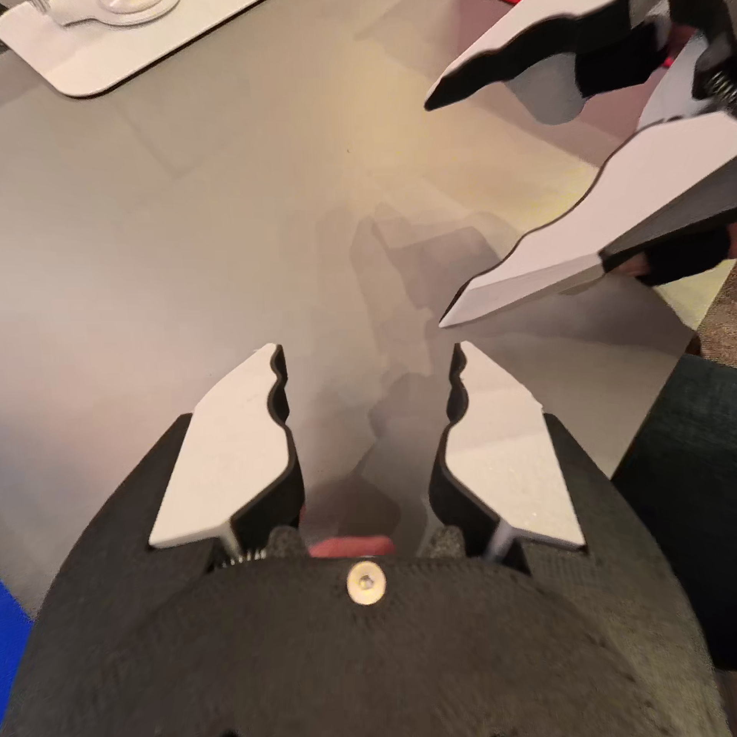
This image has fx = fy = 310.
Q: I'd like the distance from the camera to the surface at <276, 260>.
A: approx. 19.9 cm
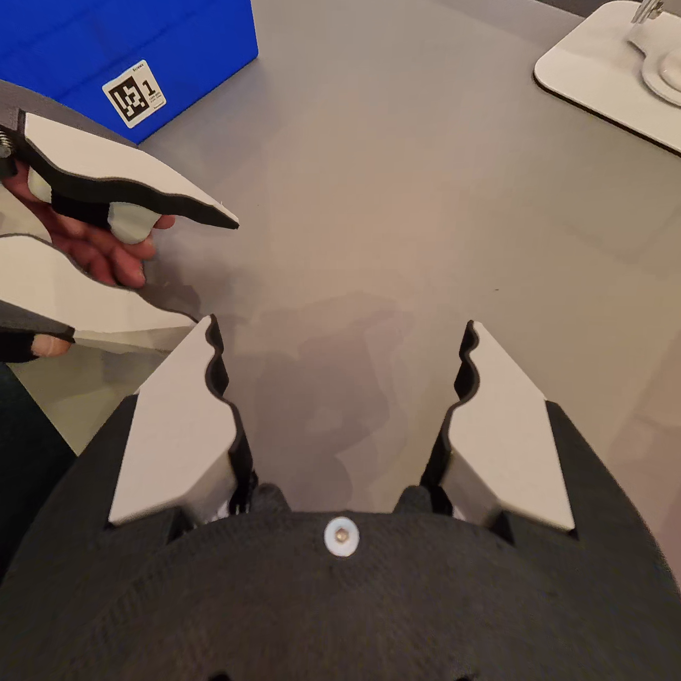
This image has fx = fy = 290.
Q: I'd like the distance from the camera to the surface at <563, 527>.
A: approx. 5.5 cm
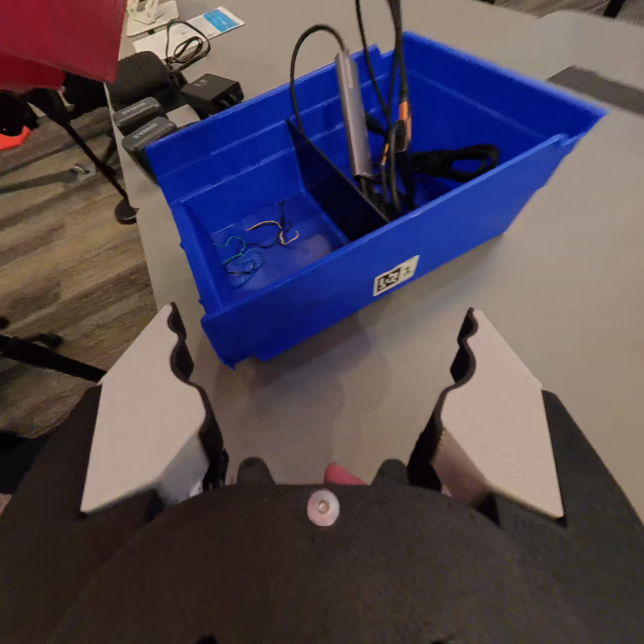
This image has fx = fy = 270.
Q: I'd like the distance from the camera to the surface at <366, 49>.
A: approx. 25.6 cm
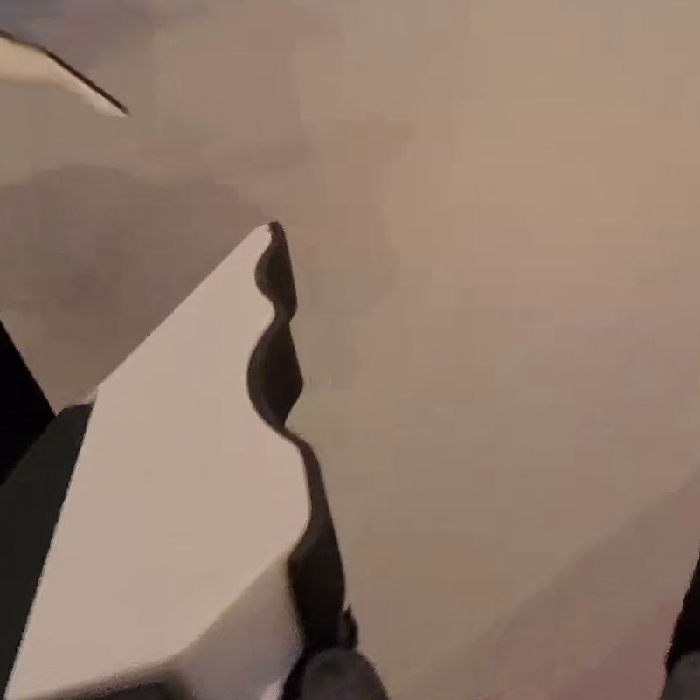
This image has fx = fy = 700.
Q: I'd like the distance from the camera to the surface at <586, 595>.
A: approx. 29.0 cm
